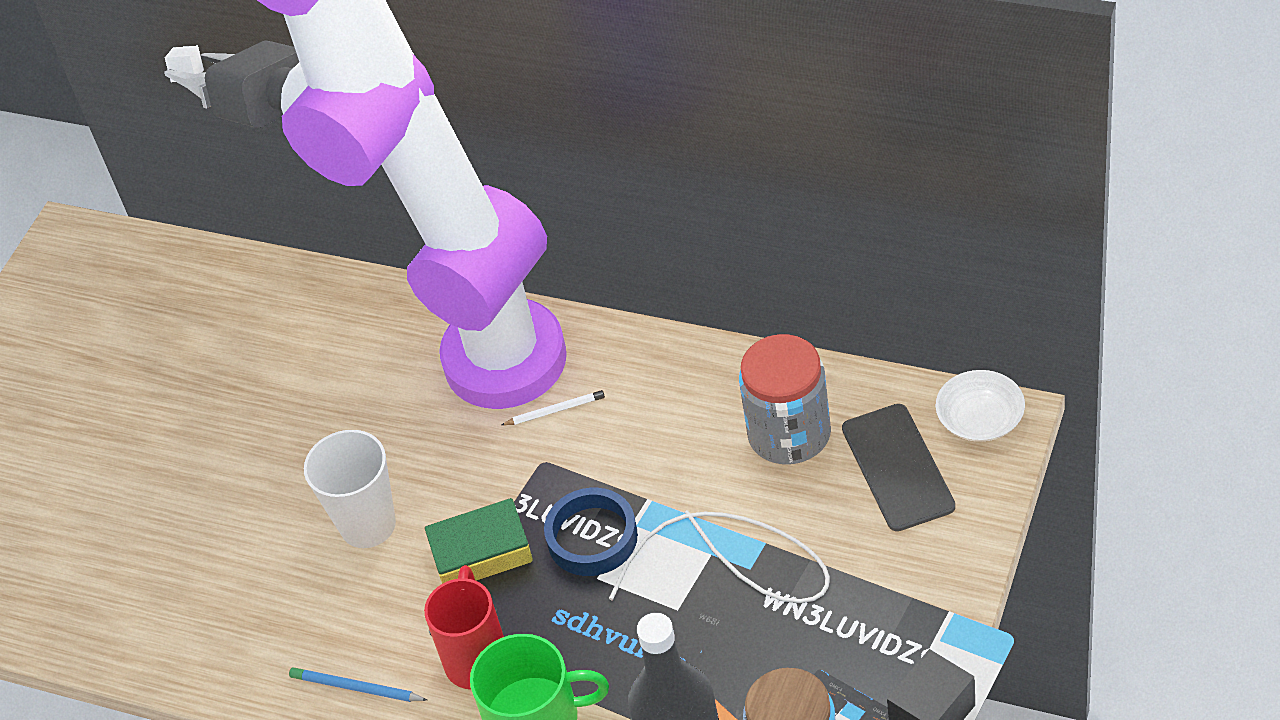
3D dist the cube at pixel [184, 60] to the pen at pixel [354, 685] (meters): 0.67
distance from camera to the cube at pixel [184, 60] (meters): 2.44
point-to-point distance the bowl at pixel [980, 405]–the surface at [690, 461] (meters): 0.31
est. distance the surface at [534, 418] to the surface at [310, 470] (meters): 0.26
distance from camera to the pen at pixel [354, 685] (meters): 2.32
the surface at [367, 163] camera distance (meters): 2.23
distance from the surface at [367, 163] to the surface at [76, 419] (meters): 0.58
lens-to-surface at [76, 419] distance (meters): 2.60
